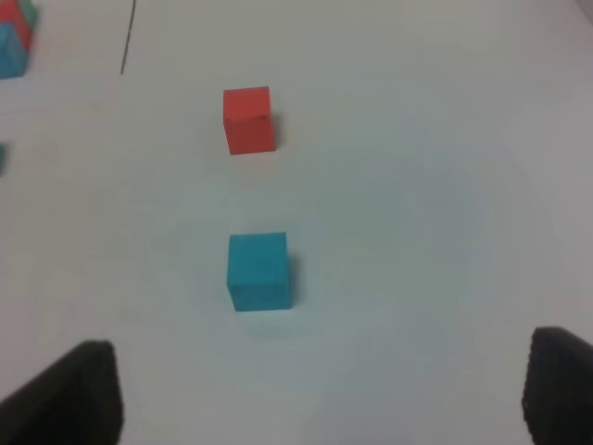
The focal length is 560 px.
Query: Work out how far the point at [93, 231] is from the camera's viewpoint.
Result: Approx. 0.448 meters.
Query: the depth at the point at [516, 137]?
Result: Approx. 0.467 meters.
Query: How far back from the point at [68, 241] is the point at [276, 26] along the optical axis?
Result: Approx. 0.157 meters.
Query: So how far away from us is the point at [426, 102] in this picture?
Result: Approx. 0.505 meters.
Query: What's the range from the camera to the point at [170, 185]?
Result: Approx. 0.471 meters.
